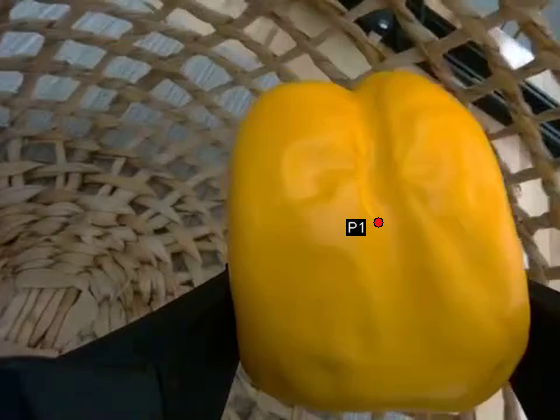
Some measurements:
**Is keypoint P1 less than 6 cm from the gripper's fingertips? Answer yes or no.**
yes

